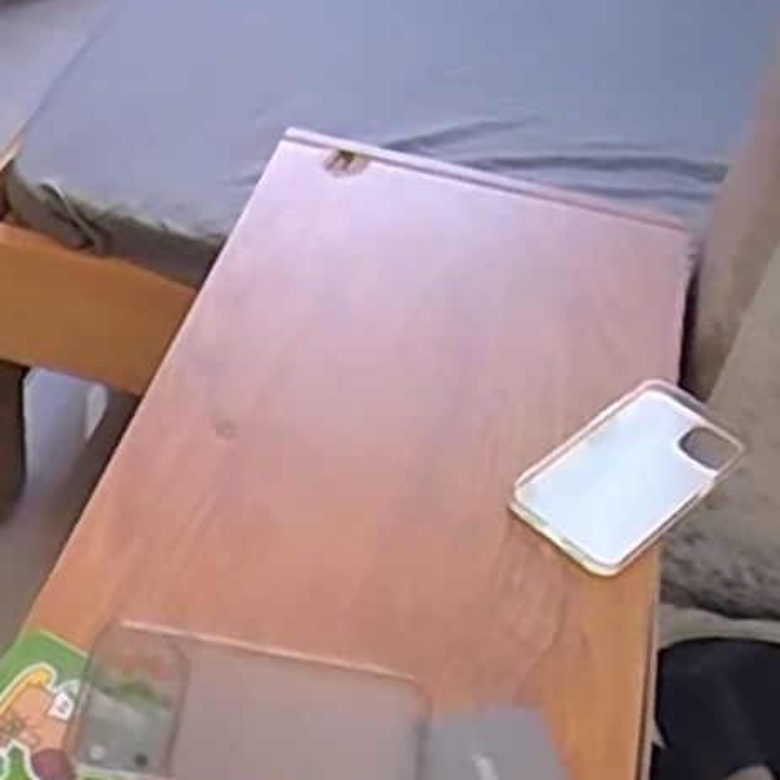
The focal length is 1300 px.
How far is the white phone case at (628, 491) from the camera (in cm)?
72.3
